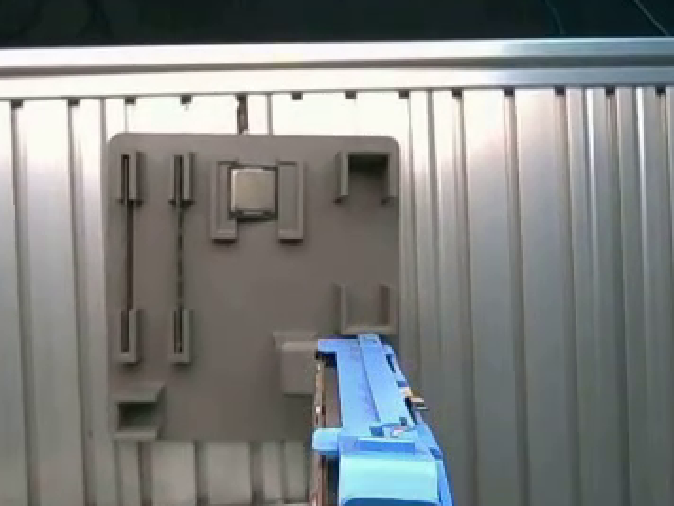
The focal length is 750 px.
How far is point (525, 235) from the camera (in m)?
0.561
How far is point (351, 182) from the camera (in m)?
0.540
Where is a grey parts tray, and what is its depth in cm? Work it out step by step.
Position in the image: (254, 245)
Edges: (252, 137), (252, 438)
Span in the image = 438 − 137 = 301 px
Actual span ≈ 21.5 cm
Distance = focal length × actual span ÷ span in the image = 750 × 21.5 ÷ 301 = 53.6 cm
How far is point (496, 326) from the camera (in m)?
0.559
